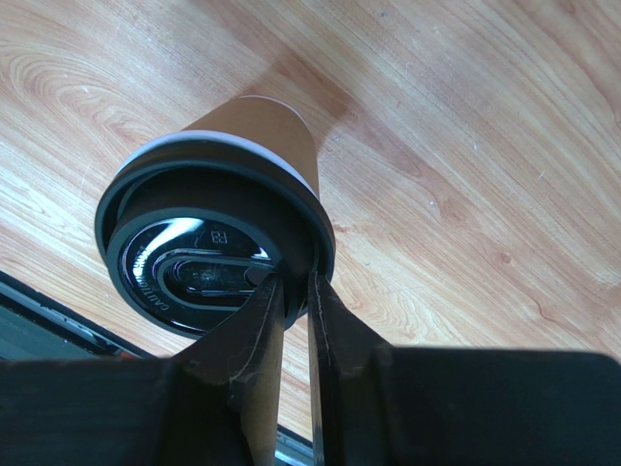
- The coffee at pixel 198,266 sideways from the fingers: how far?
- 3.3 centimeters left
